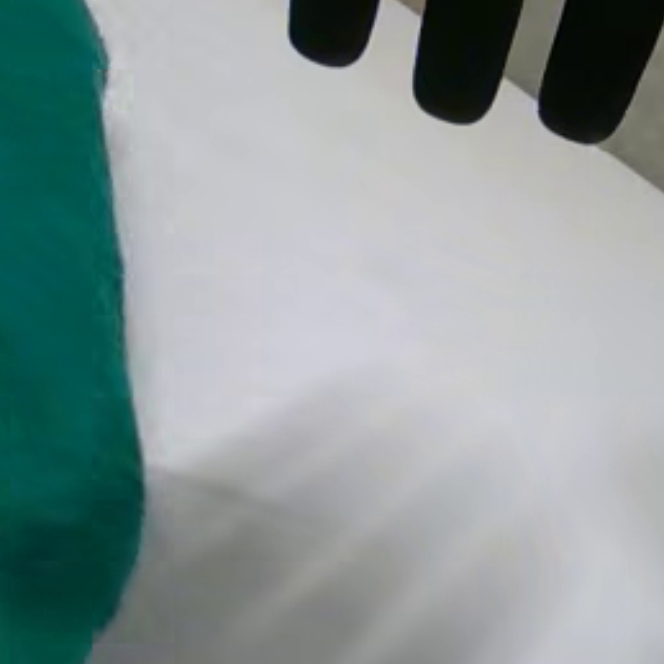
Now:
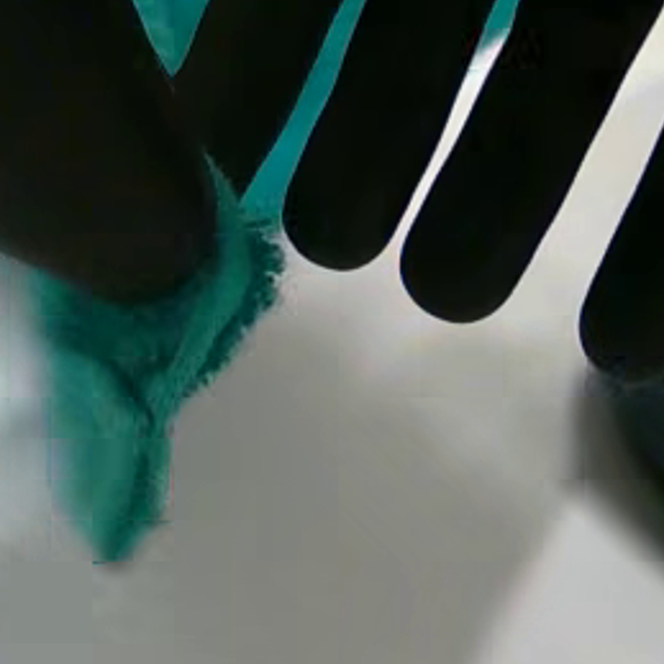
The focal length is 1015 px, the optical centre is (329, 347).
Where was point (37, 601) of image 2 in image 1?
out of view
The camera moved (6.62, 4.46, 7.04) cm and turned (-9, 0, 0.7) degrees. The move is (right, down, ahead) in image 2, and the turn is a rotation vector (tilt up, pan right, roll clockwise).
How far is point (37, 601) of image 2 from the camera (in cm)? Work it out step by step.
In image 1: out of view, so can't triangulate
Estimated depth ~ 15.2 cm
